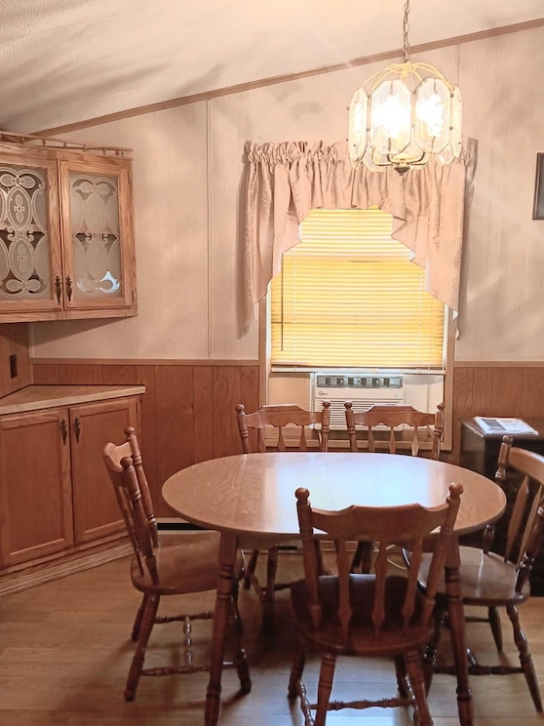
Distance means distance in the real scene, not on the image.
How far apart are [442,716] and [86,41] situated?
277cm

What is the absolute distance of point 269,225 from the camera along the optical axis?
11.9 feet

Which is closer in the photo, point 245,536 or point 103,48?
point 245,536

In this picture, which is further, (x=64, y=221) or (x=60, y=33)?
(x=64, y=221)

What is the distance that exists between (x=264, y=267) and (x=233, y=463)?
123cm

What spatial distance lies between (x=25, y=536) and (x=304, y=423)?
1.44 meters

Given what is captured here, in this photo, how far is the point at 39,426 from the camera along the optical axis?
3.29 metres

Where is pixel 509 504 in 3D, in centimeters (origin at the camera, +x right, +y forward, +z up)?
(115, 334, -69)

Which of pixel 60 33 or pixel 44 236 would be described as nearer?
pixel 60 33

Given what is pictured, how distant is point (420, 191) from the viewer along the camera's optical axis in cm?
356

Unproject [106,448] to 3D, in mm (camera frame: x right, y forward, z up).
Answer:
(-586, 2435, -303)

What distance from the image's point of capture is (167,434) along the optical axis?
3859mm

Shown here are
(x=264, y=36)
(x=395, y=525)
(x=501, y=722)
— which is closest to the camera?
(x=395, y=525)

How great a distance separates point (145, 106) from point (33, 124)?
1.89 ft

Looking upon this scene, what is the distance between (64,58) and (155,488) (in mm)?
2266

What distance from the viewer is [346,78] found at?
359 cm

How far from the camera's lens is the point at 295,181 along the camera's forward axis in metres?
3.58

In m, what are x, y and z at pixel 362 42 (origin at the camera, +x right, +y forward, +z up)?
(0.43, 3.34, 1.54)

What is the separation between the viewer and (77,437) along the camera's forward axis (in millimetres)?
3428

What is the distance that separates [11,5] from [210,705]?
7.70ft

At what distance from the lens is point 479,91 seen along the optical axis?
11.7 feet

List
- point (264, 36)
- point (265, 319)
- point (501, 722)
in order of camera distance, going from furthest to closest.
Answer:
point (265, 319)
point (264, 36)
point (501, 722)

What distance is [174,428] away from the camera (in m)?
3.85
